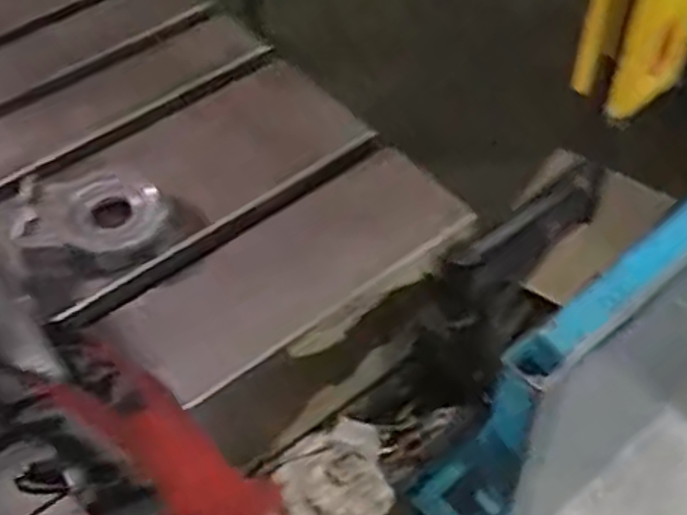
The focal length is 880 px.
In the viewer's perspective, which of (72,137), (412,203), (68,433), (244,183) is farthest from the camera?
(244,183)

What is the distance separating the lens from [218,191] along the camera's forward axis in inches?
38.82

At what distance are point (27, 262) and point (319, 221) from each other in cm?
25.0

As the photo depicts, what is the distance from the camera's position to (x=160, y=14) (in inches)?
41.74

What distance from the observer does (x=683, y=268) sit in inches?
28.65

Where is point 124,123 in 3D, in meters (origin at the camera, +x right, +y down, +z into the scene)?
(-0.218, -0.132, 0.896)

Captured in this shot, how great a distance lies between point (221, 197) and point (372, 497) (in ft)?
1.208

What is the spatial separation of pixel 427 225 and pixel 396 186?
0.169 ft

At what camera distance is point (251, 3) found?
7.993 feet

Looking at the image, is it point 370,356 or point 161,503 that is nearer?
point 161,503

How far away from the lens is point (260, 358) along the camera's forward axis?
70.1 cm

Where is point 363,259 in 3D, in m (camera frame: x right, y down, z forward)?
(0.017, 0.002, 0.739)

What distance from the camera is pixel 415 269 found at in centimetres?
78.2

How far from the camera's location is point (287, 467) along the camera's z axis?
85.2 cm

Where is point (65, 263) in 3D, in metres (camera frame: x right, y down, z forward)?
(-0.236, 0.006, 0.761)

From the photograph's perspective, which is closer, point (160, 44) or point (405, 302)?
point (405, 302)

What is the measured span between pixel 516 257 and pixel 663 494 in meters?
0.365

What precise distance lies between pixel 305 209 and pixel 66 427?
0.481 meters

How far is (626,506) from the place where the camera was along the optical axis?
0.976 meters

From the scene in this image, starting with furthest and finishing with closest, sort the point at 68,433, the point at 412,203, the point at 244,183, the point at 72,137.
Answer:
the point at 244,183, the point at 72,137, the point at 412,203, the point at 68,433

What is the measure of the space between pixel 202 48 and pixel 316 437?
0.429 meters

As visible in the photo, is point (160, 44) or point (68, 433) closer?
point (68, 433)

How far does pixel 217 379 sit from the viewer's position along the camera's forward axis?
0.693 m
